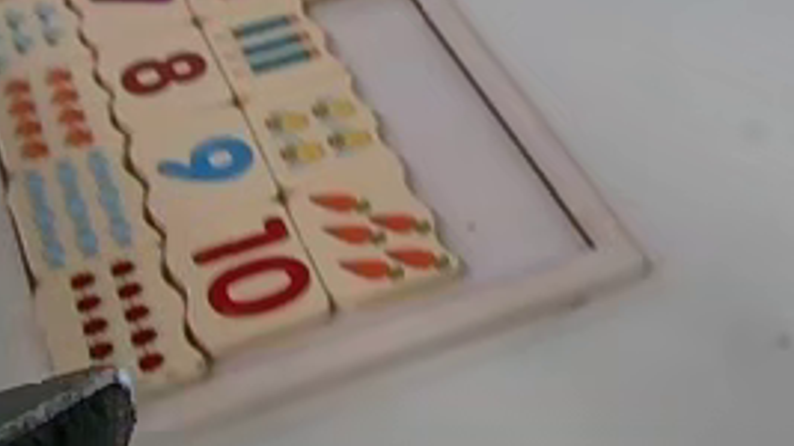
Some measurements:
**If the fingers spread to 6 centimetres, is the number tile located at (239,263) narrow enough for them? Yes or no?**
Yes.

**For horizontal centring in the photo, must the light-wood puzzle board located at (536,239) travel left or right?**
left

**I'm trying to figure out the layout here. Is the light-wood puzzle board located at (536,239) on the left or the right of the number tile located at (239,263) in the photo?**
right

